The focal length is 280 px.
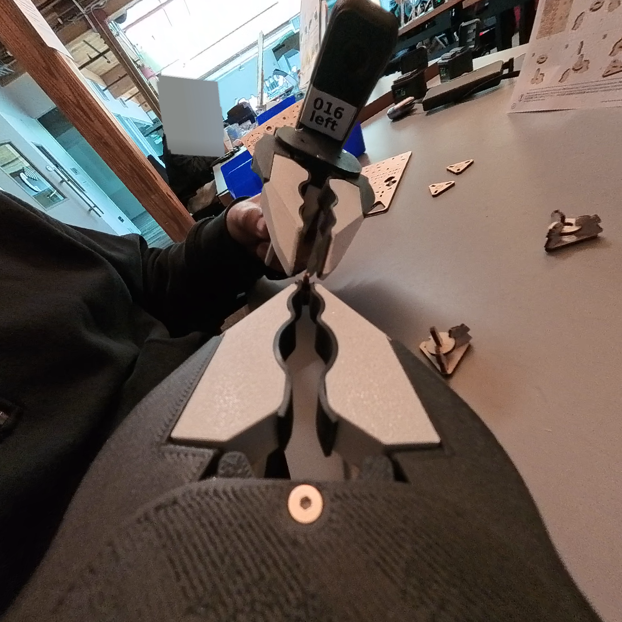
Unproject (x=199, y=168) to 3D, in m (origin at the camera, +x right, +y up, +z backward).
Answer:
(-0.864, 1.107, -2.155)

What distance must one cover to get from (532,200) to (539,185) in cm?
2.4

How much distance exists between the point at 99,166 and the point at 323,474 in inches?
243.41

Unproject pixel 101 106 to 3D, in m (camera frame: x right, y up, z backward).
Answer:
(-1.127, 1.102, -1.487)

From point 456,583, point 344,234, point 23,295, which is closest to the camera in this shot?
point 456,583

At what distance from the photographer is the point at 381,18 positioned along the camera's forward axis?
170mm

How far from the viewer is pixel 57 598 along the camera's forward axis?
0.138ft

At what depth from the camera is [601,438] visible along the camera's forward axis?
12.5 cm

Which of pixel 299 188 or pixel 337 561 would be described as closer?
pixel 337 561

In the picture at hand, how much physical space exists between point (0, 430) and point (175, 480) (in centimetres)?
18.0

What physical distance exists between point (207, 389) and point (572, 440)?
0.521ft

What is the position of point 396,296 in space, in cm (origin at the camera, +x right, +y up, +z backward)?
(7.3, 1.3, -24.4)

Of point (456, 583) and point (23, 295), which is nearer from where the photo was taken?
point (456, 583)

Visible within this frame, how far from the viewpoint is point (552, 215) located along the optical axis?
21.0 cm

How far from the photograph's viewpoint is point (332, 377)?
0.263ft

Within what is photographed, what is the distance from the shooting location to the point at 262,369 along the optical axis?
8.2 centimetres

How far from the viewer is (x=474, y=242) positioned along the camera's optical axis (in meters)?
0.25

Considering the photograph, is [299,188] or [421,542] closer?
[421,542]

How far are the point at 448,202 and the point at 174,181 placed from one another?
2433 mm

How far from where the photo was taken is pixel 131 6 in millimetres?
4158

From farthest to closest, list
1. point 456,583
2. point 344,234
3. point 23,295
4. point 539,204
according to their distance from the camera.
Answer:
point 539,204, point 23,295, point 344,234, point 456,583

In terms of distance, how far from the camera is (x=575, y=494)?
117 mm
